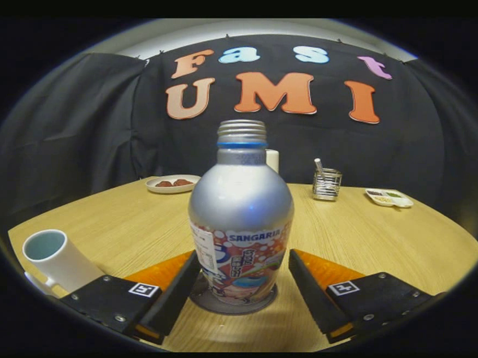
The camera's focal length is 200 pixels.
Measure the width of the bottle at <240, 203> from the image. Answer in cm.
I'd estimate 5.3 cm.
